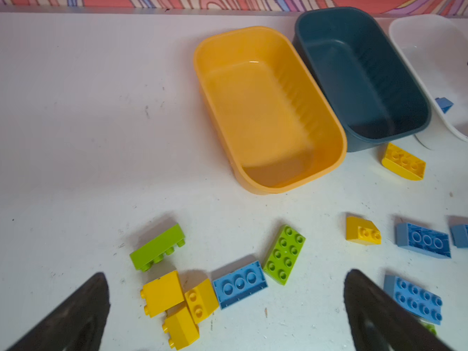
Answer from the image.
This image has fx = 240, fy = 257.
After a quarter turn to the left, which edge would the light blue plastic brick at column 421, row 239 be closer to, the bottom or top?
top
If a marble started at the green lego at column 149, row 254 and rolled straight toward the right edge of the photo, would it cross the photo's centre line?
yes
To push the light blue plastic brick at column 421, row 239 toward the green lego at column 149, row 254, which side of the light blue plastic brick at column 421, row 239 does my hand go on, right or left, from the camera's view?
right
